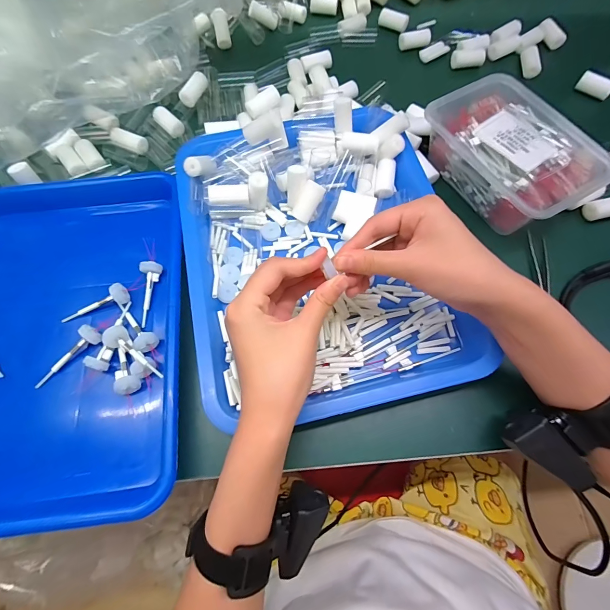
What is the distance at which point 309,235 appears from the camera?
35.7 cm

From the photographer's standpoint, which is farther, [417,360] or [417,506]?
[417,506]

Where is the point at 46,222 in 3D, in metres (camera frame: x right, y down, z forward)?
(-0.299, -0.096, 0.385)

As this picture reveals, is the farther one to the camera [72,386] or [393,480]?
[393,480]

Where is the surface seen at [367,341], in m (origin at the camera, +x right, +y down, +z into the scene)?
(0.059, 0.035, 0.313)

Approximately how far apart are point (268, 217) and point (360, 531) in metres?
0.41

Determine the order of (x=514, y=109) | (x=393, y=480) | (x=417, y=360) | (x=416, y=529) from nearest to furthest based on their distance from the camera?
(x=417, y=360)
(x=514, y=109)
(x=416, y=529)
(x=393, y=480)

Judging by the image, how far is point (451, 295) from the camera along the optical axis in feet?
0.78

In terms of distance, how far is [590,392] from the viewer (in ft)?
0.76

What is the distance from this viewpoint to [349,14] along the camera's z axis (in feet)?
1.68

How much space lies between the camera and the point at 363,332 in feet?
1.04

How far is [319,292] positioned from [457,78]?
440 mm

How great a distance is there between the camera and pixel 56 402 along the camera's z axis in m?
0.31

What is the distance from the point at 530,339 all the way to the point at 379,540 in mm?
325

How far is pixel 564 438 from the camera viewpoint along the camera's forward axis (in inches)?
9.73

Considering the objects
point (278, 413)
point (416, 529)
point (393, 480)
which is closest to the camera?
point (278, 413)

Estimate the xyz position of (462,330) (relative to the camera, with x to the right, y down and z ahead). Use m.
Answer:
(0.150, 0.025, 0.317)

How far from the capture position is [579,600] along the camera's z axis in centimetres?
77.3

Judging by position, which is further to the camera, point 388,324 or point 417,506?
point 417,506

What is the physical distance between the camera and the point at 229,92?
0.44m

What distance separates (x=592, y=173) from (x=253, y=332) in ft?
1.21

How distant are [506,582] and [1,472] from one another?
53.4cm

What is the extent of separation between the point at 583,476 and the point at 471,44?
0.54 metres
